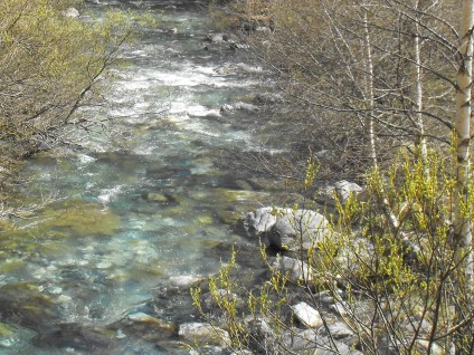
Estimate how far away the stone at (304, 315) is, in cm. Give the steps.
Endpoints: (292, 315), (320, 315)
Physical size: about 25.9 cm
Size in the image = 320 - 292 = 28 px
Focal length: about 770 px
Depth = focal length * physical size / size in the image = 770 * 25.9 / 28 = 712.2 cm
